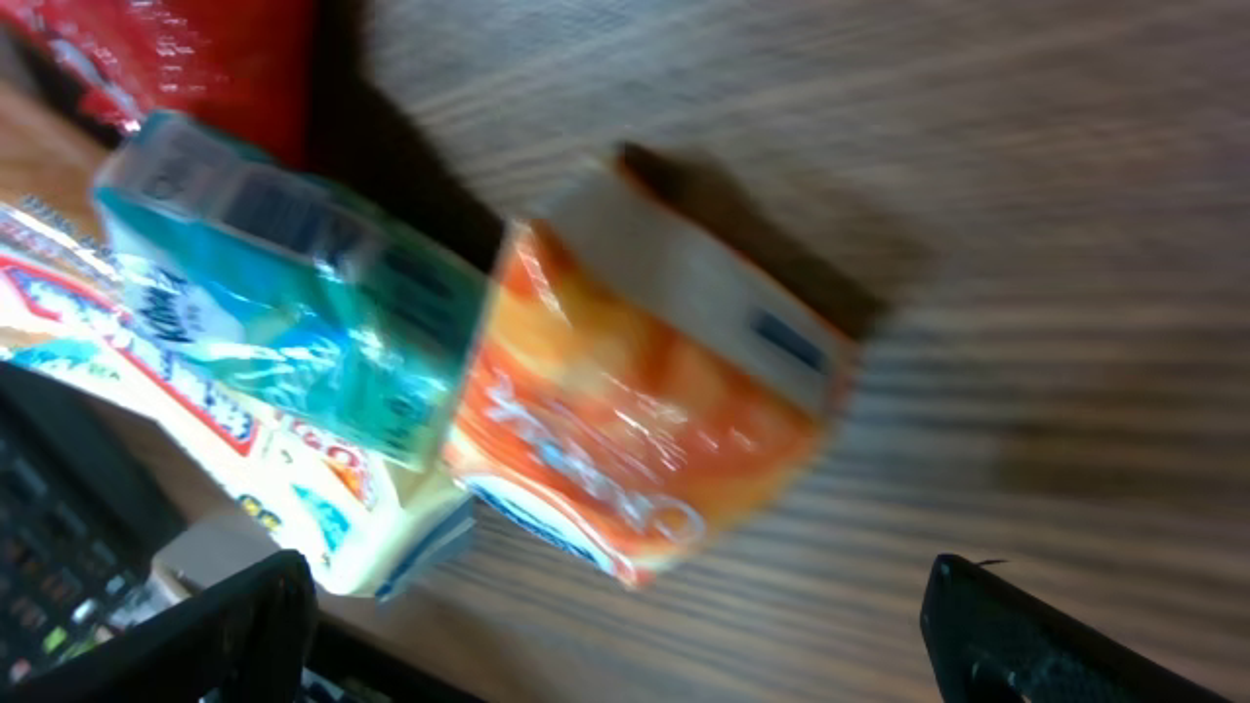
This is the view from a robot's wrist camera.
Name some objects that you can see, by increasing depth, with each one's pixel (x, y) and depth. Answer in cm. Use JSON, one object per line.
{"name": "orange snack package", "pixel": [637, 387], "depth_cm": 8.8}
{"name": "red plastic package", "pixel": [237, 67], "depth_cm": 11.0}
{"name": "teal plastic package", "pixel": [297, 293], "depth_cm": 11.5}

